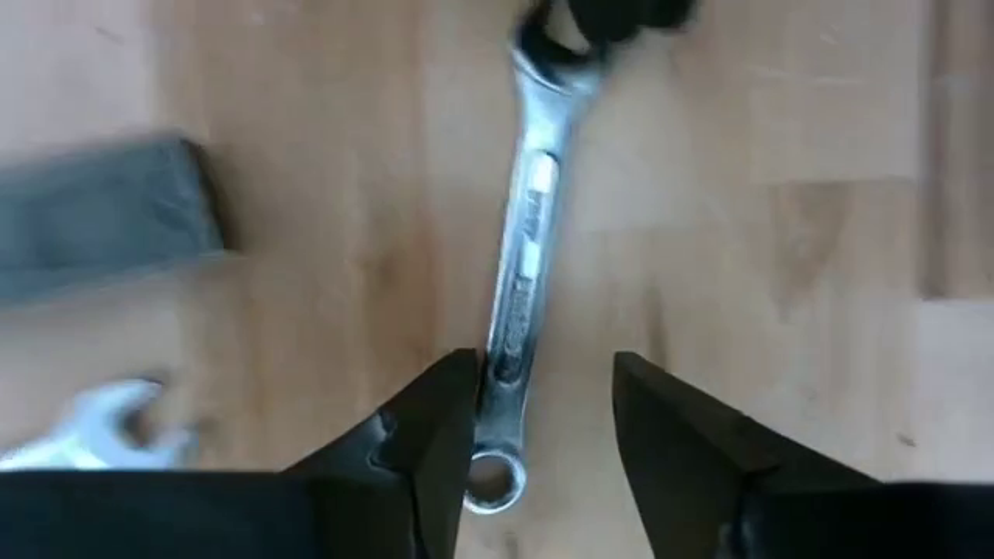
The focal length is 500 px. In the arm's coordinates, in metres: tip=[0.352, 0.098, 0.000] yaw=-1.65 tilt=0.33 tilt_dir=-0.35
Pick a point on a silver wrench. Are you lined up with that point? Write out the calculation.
Silver wrench: at (525, 266)
Spot straight below the gripper: (542, 362)
Offset right in the picture ≈ -0.005 m
Offset up in the picture ≈ 0.023 m
Picture right, in the arm's axes = (cos(yaw), sin(yaw)) = (cos(-1.65), sin(-1.65)) = (-0.079, -0.997)
Picture up, in the arm's axes = (-sin(yaw), cos(yaw)) = (0.997, -0.079)
Move = offset right × picture right + offset up × picture up = -0.005 × (-0.079, -0.997) + 0.023 × (0.997, -0.079) = (0.023, 0.003) m
Goal = tip + move = (0.352, 0.098) + (0.023, 0.003) = (0.375, 0.101) m
Distance to move = √(0.023² + 0.003²) = 0.023 m
Lined up (within 0.02 m)? 0.023 ≥ 0.02, so no
